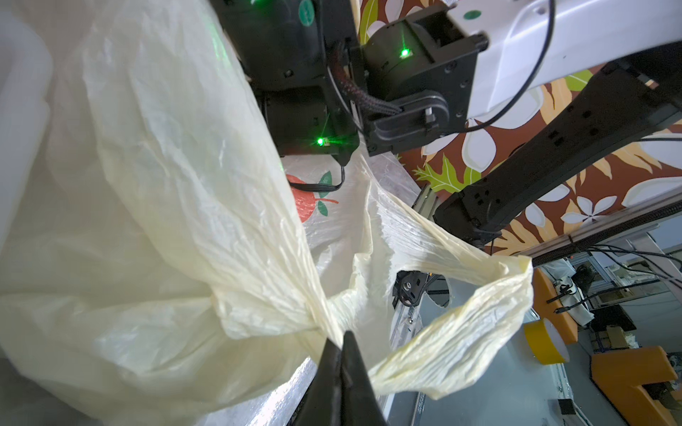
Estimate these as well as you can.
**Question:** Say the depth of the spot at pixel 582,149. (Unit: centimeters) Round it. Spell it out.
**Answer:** twenty-five centimetres

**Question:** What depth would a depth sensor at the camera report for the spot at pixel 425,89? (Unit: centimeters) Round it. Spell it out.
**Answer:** fourteen centimetres

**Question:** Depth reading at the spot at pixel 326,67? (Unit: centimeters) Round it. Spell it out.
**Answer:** thirteen centimetres

